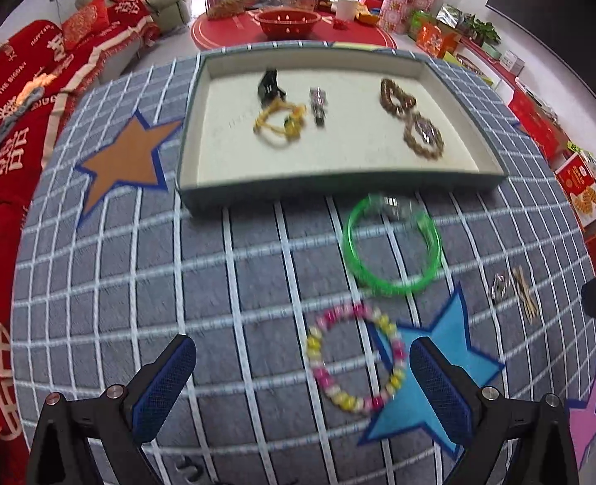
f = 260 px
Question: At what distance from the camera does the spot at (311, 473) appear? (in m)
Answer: It's about 0.112m away.

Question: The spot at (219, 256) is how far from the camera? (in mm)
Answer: Estimated at 169mm.

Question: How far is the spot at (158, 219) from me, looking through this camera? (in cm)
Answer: Close to 17.9cm.

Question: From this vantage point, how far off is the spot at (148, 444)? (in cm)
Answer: Approximately 11.2cm.

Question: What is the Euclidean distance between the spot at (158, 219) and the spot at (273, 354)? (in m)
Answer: Looks like 0.133m.

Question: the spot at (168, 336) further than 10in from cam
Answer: No.

